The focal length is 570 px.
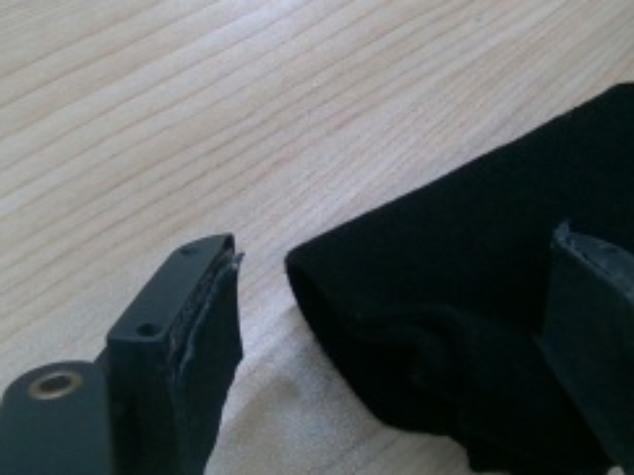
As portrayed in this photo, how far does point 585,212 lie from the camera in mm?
98

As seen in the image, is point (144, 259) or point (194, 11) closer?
point (144, 259)

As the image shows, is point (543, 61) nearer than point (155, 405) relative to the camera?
No

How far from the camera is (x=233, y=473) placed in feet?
0.40

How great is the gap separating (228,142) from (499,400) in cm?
10.1

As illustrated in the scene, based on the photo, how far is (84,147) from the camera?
0.16 meters

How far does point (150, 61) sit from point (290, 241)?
0.07 meters

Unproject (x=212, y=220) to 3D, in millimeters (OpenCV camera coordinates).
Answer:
(-27, -4, 148)

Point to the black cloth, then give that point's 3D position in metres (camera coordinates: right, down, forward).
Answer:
(491,259), at (0.031, 0.004, 0.100)

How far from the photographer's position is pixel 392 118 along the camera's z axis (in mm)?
166

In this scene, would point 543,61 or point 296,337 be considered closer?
point 296,337

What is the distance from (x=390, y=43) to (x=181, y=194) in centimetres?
8.3

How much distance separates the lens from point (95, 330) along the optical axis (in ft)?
0.44

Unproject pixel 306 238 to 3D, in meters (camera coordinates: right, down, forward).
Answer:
(-0.003, 0.000, 0.147)

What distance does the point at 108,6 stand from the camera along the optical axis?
0.600ft

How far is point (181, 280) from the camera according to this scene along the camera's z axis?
3.05 inches

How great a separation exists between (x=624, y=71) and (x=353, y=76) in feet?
0.29

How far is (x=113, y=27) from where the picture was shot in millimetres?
179
